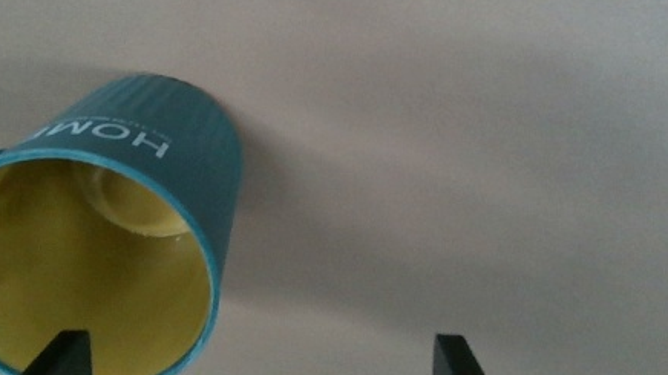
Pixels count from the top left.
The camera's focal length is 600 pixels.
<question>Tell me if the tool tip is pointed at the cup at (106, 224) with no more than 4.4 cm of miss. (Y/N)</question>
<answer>N</answer>
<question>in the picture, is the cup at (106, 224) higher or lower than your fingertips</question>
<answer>higher</answer>
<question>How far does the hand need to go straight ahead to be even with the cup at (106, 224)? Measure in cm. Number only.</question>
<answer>9.7</answer>
